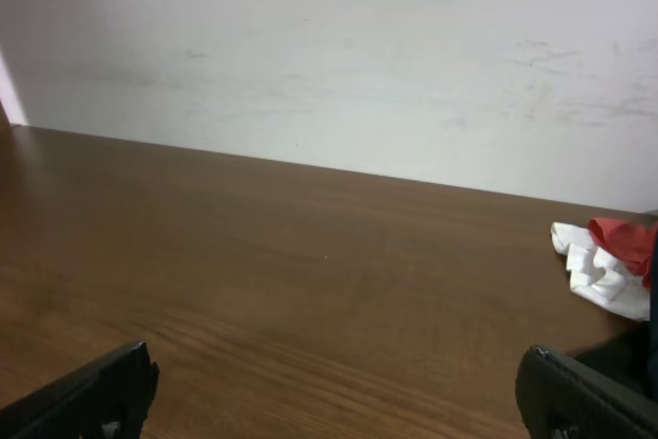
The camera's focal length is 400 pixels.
### In this wrist camera shot, should the white cloth at <602, 282> be moved to the right or to the left to line up with the gripper?
A. left
B. right
A

### Would the fingertips go beyond being level with the white cloth at <602, 282> if the gripper moved 200 mm the way it points?
A. Yes
B. No
B

